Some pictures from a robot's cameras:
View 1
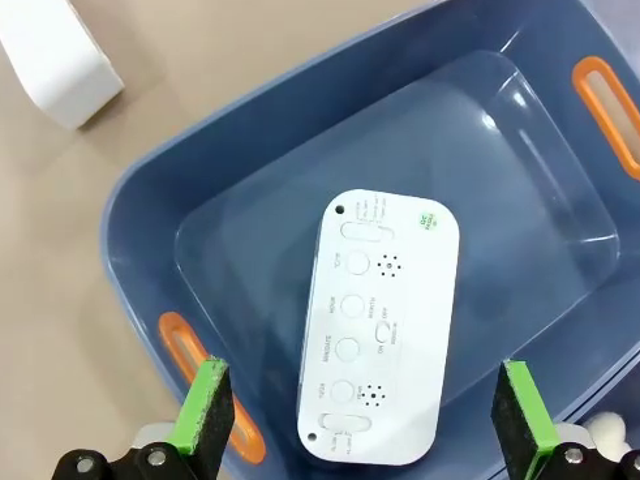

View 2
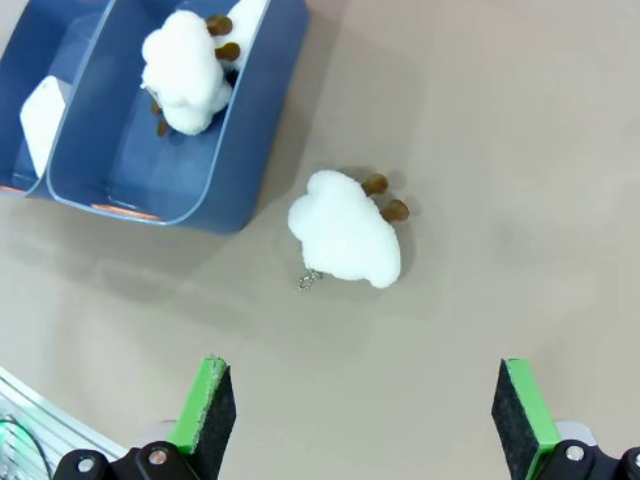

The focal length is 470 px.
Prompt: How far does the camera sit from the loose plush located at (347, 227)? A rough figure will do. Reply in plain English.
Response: The distance between the lens and the loose plush located at (347, 227) is 36cm.

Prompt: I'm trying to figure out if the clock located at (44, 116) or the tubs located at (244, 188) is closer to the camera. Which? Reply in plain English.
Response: Measured from the camera, the closer of the clock located at (44, 116) and the tubs located at (244, 188) is the tubs.

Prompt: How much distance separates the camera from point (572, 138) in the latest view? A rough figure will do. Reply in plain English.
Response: From where the picture was taken, point (572, 138) in the latest view is about 36cm away.

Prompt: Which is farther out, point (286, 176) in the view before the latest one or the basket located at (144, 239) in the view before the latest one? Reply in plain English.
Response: Between point (286, 176) in the view before the latest one and the basket located at (144, 239) in the view before the latest one, the object deeper in the scene is point (286, 176) in the view before the latest one.

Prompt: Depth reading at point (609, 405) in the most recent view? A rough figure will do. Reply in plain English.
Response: From where the picture was taken, point (609, 405) in the most recent view is about 32cm away.

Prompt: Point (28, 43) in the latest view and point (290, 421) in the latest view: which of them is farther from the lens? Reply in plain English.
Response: Of point (28, 43) in the latest view and point (290, 421) in the latest view, the one farther from the camera is point (28, 43) in the latest view.

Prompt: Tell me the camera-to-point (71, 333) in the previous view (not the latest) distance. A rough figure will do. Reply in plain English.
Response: Point (71, 333) in the previous view (not the latest) has a depth from the camera of 28cm.

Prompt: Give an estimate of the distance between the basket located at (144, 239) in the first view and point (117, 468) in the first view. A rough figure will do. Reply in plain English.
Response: distance from the basket located at (144, 239) in the first view to point (117, 468) in the first view is roughly 15cm

